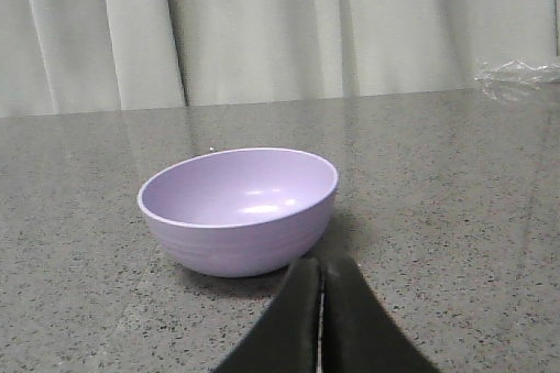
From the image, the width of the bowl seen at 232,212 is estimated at 4.5 in.
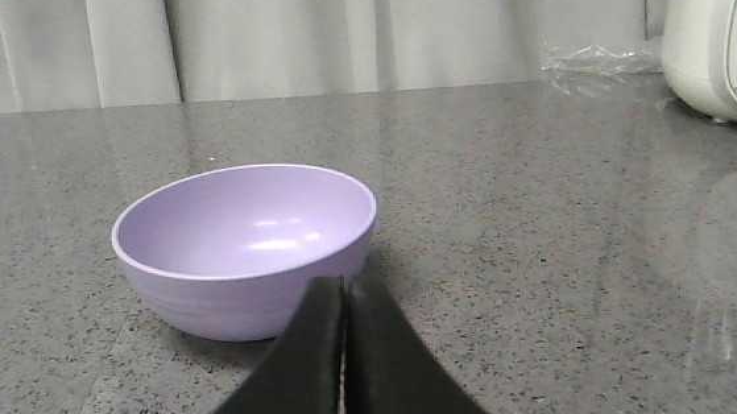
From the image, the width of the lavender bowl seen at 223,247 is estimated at 4.4 in.
